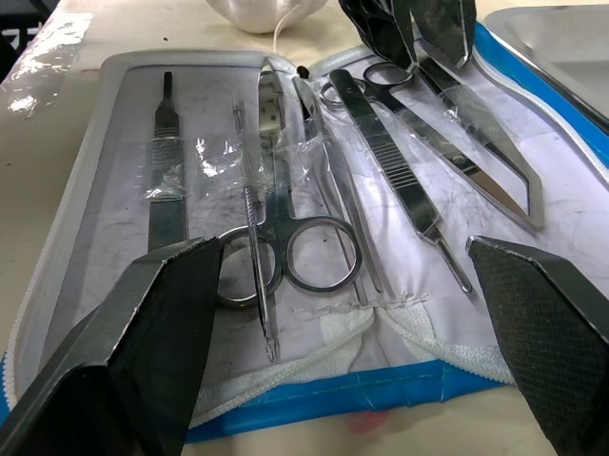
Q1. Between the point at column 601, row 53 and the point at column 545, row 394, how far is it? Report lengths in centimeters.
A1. about 20.6 cm

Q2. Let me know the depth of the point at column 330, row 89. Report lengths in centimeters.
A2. about 16.6 cm

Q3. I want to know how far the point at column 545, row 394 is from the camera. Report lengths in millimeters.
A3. about 69 mm

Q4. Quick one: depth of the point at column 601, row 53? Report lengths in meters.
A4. about 0.192 m

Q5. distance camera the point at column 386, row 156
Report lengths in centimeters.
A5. about 13.5 cm

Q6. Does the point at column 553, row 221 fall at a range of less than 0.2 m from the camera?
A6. yes

